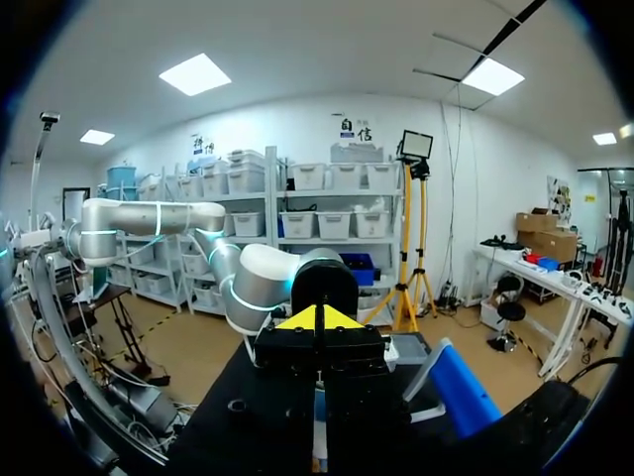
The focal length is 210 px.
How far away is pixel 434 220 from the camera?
222.3 centimetres

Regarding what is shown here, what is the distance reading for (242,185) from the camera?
72.53 inches

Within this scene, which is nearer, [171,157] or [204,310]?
[204,310]

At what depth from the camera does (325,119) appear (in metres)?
2.200

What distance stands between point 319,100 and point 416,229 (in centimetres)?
191.2

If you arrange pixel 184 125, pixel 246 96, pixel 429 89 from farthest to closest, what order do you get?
pixel 184 125, pixel 246 96, pixel 429 89

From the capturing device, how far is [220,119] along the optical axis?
229.2cm

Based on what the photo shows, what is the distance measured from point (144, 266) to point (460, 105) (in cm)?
487.0

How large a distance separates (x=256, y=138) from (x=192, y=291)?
2.053 m

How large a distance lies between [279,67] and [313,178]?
1232 millimetres

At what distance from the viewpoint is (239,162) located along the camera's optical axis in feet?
5.932

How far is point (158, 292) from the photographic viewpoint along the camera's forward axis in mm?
2169

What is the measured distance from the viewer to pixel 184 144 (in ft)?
7.757

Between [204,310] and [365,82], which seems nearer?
[365,82]

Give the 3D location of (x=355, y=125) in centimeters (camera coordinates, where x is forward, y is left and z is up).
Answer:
(218.1, -38.9, 122.9)

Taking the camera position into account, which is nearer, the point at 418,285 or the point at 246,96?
the point at 418,285

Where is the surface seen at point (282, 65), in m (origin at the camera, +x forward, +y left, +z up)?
(1.539, 0.376, 1.612)

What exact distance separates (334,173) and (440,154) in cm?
144.7

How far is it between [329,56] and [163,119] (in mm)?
2461

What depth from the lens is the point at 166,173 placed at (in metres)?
2.426

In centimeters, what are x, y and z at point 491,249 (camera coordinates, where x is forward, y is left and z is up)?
(166.7, -180.4, -18.7)

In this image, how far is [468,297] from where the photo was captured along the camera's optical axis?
6.825 ft

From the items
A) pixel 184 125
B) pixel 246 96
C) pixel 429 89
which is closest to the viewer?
pixel 429 89
